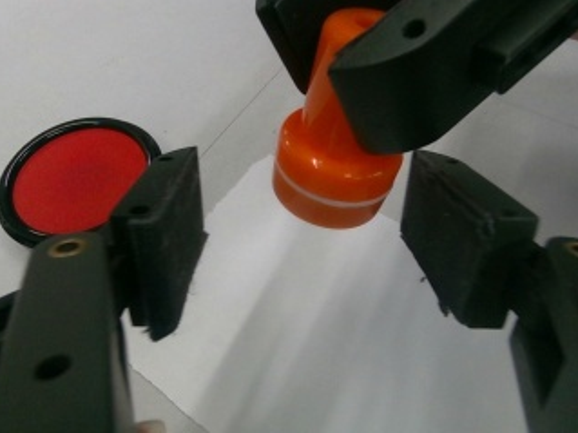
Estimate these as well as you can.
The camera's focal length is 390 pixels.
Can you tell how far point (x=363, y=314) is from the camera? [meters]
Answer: 0.147 meters.
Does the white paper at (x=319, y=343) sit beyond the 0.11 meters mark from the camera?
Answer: Yes.
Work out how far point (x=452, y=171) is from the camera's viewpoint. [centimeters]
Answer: 8.7 centimeters.
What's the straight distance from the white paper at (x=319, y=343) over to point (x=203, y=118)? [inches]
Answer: 4.8 inches.
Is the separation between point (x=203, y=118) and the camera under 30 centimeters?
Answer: Yes.
